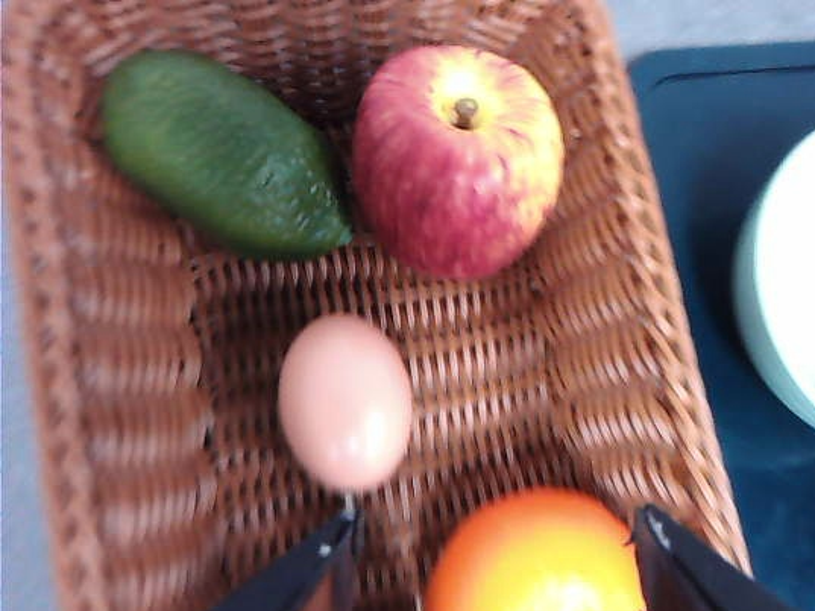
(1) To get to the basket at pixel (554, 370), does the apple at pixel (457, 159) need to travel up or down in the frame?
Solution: down
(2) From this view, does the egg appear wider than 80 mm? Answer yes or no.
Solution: no
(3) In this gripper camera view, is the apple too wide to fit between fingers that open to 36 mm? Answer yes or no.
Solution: yes
